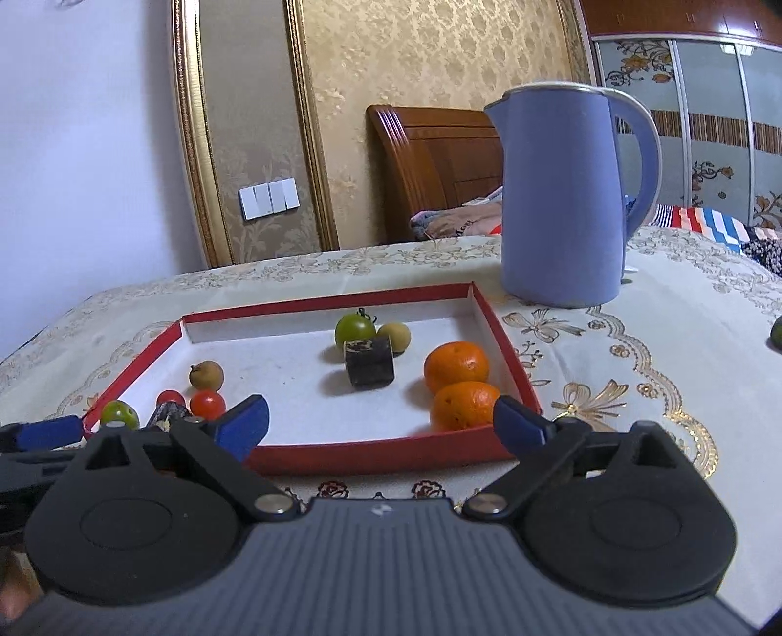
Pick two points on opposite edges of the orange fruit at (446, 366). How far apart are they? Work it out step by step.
Real span ≈ 4.5 cm
Edge pixels: (423, 373), (486, 356)
Apparent span = √((486 - 423)² + (373 - 356)²) = 65 px
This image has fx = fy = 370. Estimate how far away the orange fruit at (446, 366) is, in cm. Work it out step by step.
Distance = focal length × real span / apparent span = 370 × 4.5 / 65 = 25.6 cm
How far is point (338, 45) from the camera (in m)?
1.026
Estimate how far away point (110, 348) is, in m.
0.406
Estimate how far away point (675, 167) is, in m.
2.275
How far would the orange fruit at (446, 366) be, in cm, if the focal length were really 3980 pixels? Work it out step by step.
Distance = focal length × real span / apparent span = 3980 × 4.5 / 65 = 275.5 cm
